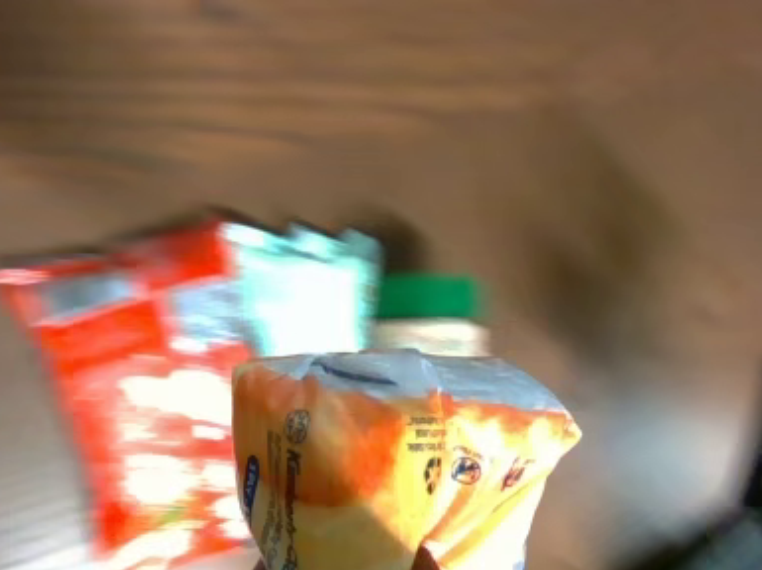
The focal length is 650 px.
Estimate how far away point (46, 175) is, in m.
0.303
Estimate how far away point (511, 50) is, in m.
0.444
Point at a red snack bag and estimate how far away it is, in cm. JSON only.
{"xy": [131, 313], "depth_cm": 29.1}
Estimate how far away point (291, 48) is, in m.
0.362
